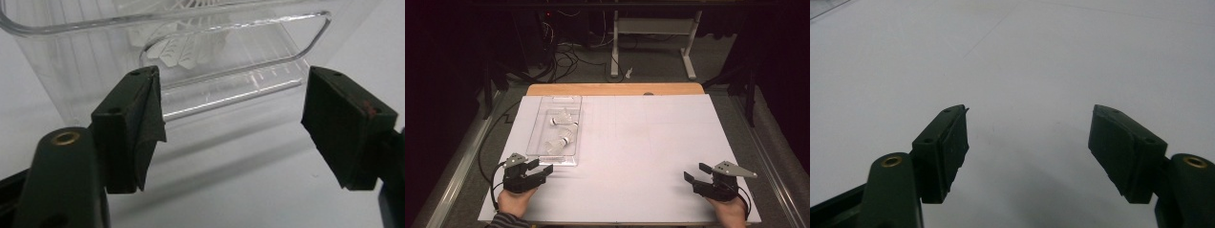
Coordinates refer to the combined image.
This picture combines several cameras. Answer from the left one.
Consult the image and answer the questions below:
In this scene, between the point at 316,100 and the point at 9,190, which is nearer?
the point at 9,190

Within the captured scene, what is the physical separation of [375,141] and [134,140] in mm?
69

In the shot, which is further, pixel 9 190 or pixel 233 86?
pixel 233 86

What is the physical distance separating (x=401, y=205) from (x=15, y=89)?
0.172 m

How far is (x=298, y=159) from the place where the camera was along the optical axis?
154mm

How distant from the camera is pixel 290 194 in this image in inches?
5.65

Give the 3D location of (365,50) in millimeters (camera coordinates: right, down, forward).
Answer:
(131, -51, 209)

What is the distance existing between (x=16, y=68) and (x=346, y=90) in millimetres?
162

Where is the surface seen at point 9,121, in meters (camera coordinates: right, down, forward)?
(-0.094, 0.004, 0.139)

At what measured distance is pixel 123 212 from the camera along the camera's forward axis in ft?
0.419

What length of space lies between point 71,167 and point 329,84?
7.9 cm

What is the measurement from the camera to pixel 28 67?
154 millimetres

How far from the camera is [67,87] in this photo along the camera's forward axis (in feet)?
0.329

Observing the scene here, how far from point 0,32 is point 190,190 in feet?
0.461

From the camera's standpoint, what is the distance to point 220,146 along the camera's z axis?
150 millimetres

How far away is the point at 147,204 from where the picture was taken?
131 millimetres

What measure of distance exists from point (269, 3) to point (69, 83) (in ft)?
0.248

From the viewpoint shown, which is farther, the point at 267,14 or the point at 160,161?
the point at 160,161

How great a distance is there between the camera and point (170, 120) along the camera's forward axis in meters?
0.153

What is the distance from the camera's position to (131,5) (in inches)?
7.18

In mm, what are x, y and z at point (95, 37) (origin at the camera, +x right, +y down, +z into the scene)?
(-31, -22, 81)

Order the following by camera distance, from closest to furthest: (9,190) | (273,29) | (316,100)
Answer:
(9,190)
(316,100)
(273,29)

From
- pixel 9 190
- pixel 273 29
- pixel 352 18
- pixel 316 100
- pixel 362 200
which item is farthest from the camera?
pixel 273 29
